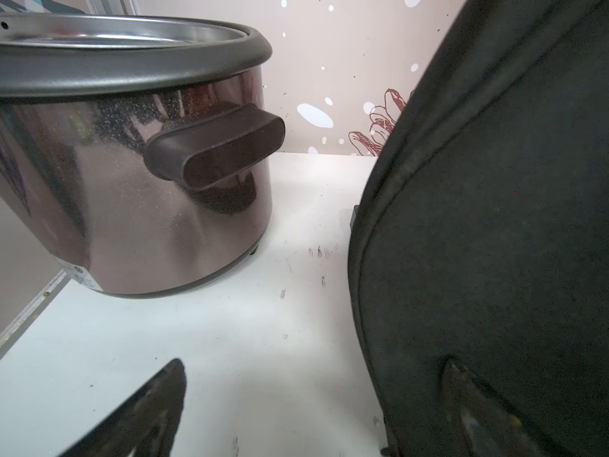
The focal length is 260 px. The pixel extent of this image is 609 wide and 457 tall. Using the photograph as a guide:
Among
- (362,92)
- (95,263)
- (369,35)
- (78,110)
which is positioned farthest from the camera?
(362,92)

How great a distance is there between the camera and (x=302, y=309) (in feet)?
0.744

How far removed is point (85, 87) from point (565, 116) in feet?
0.542

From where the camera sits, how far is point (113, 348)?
20.4 centimetres

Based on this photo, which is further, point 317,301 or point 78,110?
point 317,301

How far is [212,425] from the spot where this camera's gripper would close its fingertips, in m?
0.117

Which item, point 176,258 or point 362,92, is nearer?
point 176,258

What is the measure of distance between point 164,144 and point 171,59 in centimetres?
3.8

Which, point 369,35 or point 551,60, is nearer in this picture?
point 551,60

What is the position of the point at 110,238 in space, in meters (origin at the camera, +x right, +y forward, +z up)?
(-0.119, 0.162, -0.006)

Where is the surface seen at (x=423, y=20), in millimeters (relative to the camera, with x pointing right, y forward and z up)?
(169, 351, 275)

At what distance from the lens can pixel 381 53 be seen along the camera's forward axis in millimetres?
377

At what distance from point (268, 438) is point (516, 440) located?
146 millimetres

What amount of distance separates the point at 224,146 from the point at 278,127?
1.71 inches

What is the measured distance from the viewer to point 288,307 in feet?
0.750

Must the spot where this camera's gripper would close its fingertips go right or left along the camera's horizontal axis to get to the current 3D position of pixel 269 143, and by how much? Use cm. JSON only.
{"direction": "left", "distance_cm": 2.5}

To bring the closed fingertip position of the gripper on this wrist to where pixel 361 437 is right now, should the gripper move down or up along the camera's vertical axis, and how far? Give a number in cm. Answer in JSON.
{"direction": "down", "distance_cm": 7.4}

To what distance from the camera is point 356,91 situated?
410 mm

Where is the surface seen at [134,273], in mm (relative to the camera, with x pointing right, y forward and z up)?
(-117, 183, -29)

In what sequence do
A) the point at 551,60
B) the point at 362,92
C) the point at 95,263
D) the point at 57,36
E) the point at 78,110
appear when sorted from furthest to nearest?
the point at 362,92 → the point at 57,36 → the point at 95,263 → the point at 78,110 → the point at 551,60

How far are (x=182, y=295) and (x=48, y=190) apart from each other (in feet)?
0.413

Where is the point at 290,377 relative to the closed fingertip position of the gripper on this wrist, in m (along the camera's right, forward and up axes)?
(-0.013, 0.091, -0.052)

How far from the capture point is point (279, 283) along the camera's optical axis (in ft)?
0.809

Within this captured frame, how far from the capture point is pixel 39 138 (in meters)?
0.121

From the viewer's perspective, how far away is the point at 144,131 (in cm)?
13.1

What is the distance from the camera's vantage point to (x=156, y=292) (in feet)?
0.654

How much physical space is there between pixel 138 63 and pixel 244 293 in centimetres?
17.6
